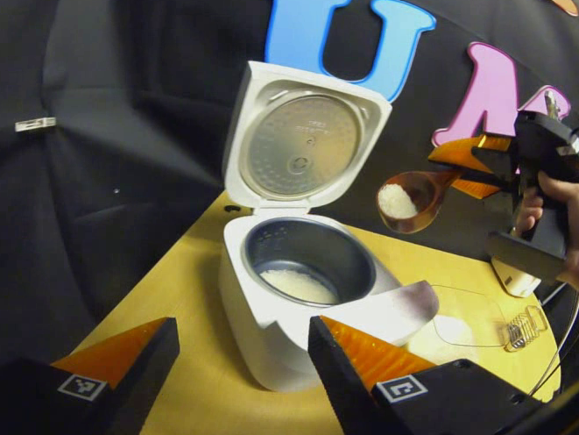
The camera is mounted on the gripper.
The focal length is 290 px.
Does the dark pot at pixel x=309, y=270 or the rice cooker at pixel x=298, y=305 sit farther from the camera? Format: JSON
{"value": "dark pot"}
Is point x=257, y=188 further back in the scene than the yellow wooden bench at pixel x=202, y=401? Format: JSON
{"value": true}
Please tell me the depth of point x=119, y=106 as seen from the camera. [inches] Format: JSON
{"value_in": 21.2}
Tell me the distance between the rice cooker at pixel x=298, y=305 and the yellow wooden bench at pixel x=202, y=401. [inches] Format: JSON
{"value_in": 7.9}
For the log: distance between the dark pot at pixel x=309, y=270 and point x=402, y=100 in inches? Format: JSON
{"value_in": 17.0}
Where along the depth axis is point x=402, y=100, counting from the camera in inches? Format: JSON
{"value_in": 19.9}
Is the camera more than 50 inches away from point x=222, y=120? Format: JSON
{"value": false}
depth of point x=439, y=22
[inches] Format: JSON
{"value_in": 14.4}
